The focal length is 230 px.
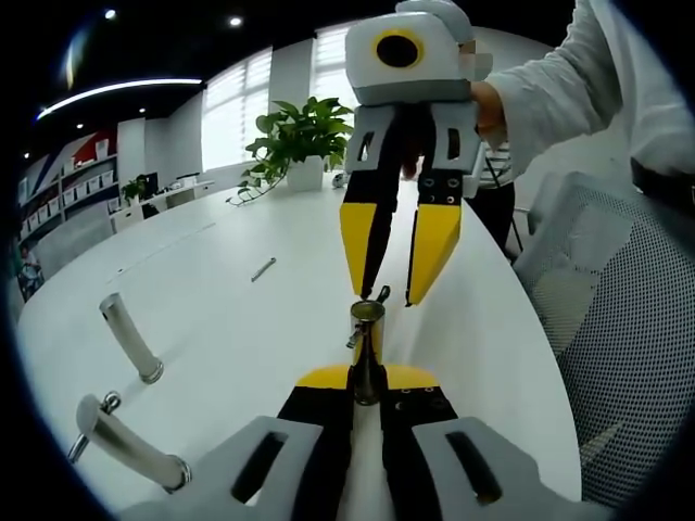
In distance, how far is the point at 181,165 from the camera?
320.7 centimetres

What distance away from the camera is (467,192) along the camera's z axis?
108 mm

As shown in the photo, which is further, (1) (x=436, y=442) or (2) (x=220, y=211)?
(2) (x=220, y=211)

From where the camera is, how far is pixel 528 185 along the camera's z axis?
151.2 cm

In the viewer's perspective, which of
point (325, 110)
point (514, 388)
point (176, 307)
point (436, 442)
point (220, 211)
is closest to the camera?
point (436, 442)

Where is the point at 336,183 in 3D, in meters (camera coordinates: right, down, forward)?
(-0.103, -0.313, 0.845)

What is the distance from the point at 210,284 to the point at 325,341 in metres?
0.160

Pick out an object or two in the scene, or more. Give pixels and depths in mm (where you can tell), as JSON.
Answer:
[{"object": "cotter pin", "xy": [380, 293]}, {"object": "upright metal pin", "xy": [367, 344], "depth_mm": 89}]

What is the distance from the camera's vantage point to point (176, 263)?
0.264 meters

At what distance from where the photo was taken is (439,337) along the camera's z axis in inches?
6.20

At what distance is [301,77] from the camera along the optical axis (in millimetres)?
2018

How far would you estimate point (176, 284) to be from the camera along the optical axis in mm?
210

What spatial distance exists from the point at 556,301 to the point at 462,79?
0.223 meters

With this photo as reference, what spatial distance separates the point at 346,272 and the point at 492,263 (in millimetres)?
191

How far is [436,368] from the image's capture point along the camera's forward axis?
0.431 ft

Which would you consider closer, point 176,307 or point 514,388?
point 514,388

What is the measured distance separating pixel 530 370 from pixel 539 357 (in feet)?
0.060

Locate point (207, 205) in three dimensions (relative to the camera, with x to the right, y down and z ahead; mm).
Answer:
(-567, -217, 681)
